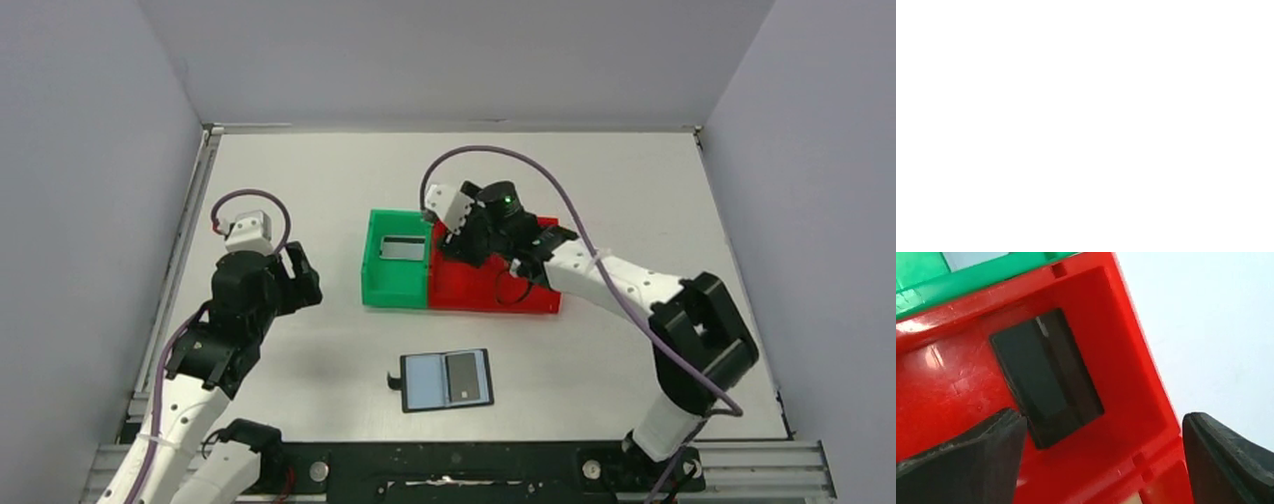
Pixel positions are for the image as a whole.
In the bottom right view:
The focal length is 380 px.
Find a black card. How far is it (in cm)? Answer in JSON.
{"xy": [1046, 377], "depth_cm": 26.0}
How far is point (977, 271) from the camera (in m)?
0.170
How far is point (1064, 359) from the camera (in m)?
0.266
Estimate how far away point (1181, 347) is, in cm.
32.6
